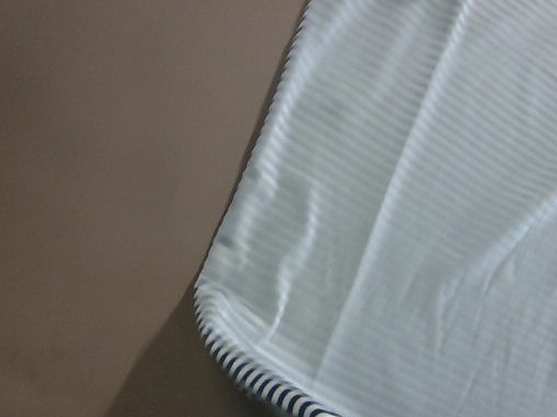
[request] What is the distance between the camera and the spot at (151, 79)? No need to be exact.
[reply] 11 in
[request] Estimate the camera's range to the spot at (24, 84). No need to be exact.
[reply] 10 in
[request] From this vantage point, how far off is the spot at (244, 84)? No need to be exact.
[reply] 12 in
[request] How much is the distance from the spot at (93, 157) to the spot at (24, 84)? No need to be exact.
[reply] 2 in
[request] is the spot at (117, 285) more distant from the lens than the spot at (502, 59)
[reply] No
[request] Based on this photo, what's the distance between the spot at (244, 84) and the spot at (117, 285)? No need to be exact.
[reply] 5 in
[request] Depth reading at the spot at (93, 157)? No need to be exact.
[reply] 10 in
